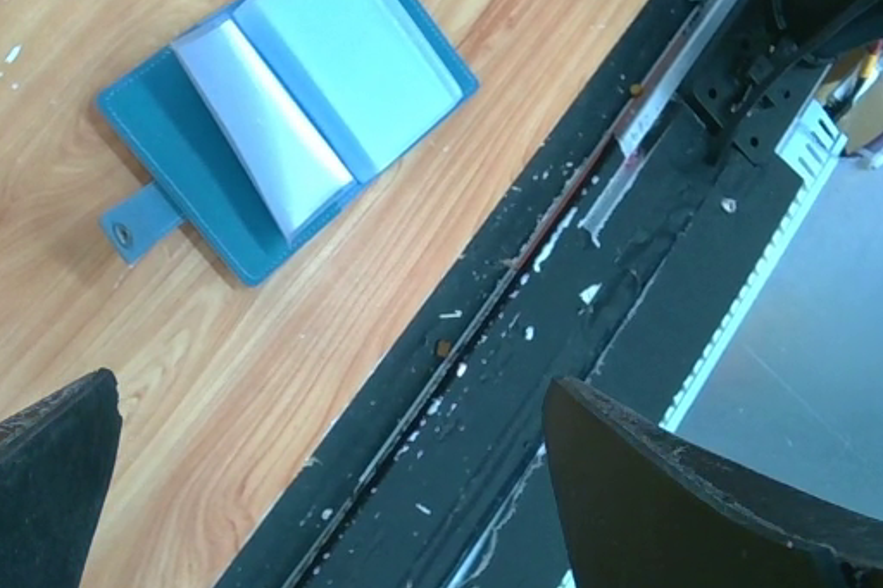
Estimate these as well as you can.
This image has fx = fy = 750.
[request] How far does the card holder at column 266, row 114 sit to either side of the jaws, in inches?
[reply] Left: 1.2 in
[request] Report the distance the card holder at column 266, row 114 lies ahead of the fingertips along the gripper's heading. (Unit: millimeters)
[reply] Approximately 192 mm
